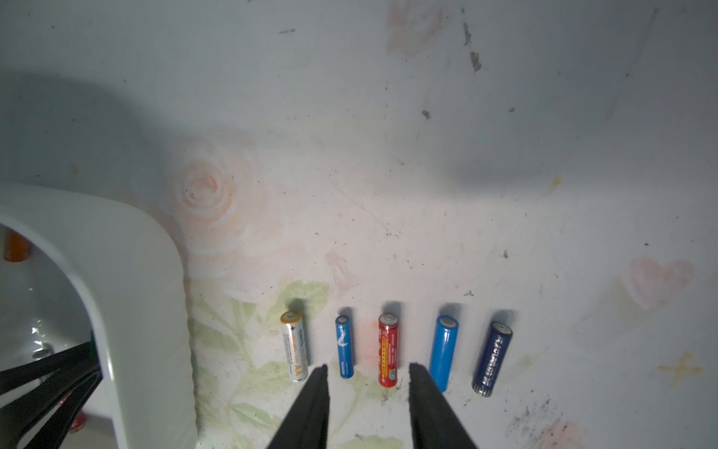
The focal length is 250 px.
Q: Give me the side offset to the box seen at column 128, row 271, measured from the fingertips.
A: left 12.3 cm
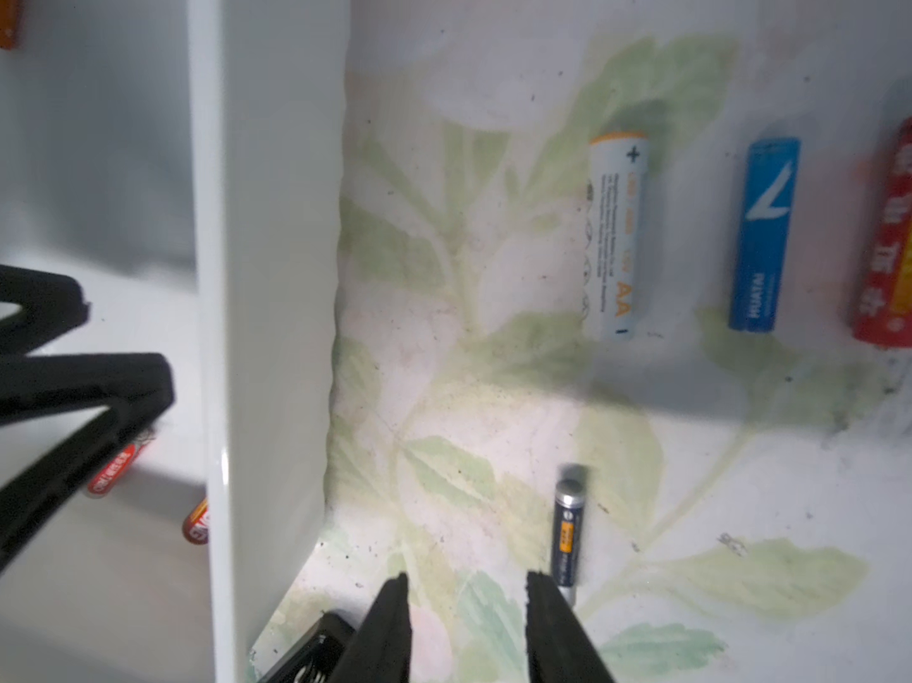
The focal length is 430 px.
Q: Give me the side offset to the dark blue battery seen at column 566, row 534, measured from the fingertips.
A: right 3.5 cm
